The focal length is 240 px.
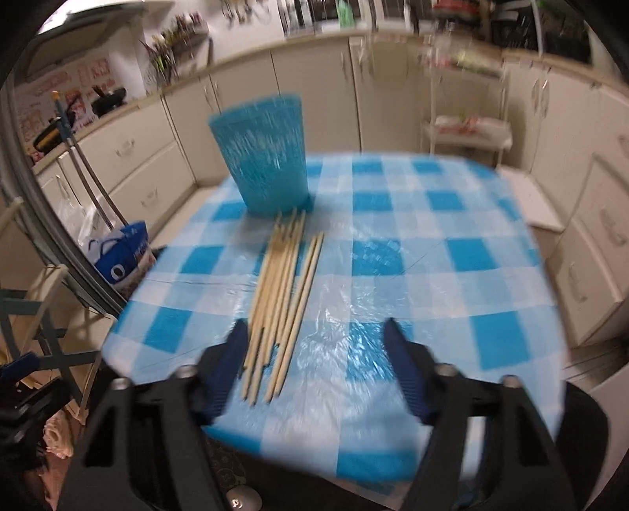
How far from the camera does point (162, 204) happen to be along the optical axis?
1.22m

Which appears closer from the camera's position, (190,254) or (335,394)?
(335,394)

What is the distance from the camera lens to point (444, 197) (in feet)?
1.05

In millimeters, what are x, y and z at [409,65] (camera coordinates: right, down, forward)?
(395, -844, 713)

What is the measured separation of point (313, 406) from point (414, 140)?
1.21 meters

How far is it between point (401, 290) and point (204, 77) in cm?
143.4

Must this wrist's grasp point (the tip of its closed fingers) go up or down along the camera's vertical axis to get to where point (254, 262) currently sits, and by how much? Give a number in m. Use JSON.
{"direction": "up", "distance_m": 0.038}

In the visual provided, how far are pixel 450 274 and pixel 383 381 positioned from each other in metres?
0.13

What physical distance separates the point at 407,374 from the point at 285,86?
1276mm

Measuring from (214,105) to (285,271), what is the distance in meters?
1.31

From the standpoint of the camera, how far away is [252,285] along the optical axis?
26.0cm

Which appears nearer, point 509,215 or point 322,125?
point 509,215

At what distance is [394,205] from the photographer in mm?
325

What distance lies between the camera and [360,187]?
0.37 m

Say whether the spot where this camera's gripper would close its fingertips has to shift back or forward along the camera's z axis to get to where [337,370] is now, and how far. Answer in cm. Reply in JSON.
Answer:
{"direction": "forward", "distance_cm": 5.2}

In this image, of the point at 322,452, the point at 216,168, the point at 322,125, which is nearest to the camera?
the point at 322,452

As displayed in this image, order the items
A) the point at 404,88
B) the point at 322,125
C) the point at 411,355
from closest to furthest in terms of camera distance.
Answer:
1. the point at 411,355
2. the point at 404,88
3. the point at 322,125

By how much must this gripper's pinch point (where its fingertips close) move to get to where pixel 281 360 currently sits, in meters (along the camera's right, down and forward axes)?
(-0.031, 0.046, 0.063)

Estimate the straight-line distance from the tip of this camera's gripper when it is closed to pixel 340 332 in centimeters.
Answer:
8.3

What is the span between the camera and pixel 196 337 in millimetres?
219

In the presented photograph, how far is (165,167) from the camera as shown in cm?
118.1

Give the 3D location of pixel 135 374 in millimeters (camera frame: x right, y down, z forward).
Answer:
(-197, 121, 187)

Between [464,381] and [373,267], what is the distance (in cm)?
19.0

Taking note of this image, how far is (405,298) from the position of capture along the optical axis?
0.22m

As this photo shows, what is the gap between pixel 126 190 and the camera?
3.052 feet

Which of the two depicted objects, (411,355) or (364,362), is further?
(364,362)

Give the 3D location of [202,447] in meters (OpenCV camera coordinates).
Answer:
(-0.029, 0.047, 0.043)
